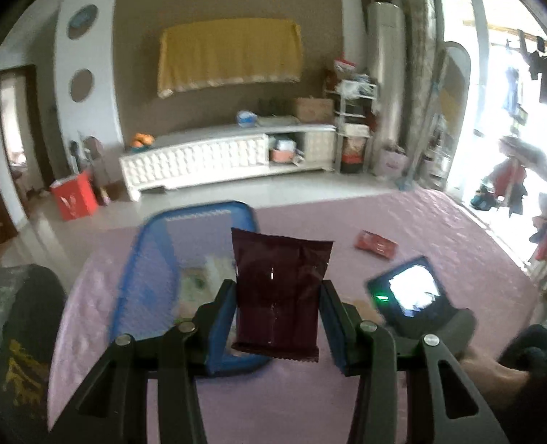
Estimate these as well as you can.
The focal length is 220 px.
* **the dark maroon snack packet camera range (centimeters):** 11.5
* **white cabinet pixel:** 218,161
* **red packet pixel:** 375,244
